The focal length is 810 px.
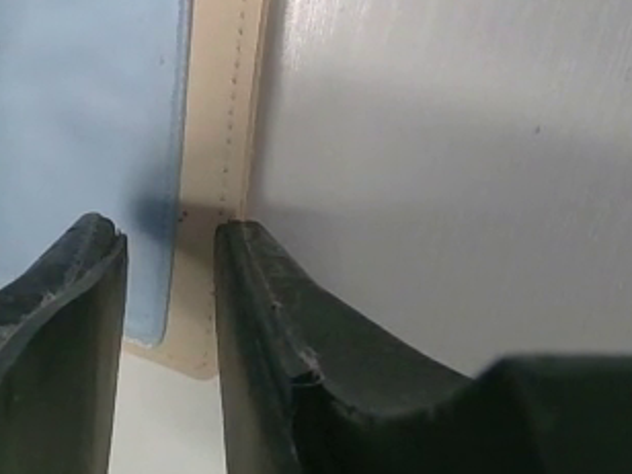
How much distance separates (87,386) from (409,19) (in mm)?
76

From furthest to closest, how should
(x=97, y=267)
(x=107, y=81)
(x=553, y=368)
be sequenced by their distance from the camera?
(x=107, y=81), (x=97, y=267), (x=553, y=368)

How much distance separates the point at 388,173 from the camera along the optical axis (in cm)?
14.4

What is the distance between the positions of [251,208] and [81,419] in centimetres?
6.3

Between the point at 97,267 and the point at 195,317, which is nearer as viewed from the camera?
the point at 97,267

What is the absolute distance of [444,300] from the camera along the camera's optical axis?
6.03 inches

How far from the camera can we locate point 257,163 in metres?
0.150

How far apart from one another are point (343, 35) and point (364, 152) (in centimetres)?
2.1

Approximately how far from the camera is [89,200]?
0.157 metres

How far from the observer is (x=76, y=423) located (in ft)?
0.322

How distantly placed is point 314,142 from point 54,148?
52mm

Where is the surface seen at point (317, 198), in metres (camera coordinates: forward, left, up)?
(0.150, 0.000, 0.007)

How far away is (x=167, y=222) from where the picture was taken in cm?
15.5

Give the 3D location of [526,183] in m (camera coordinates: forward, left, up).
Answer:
(0.139, -0.034, 0.009)

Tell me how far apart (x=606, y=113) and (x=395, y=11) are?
3.6 centimetres

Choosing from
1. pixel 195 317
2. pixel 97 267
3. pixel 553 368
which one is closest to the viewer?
pixel 553 368

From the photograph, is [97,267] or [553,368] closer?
[553,368]

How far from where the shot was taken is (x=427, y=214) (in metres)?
0.146

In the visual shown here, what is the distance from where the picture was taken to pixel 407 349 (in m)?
0.090

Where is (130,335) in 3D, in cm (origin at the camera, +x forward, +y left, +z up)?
(17.1, 4.0, -2.1)

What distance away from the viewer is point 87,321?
4.05 inches

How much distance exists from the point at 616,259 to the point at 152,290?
0.085m

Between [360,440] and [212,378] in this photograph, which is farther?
[212,378]
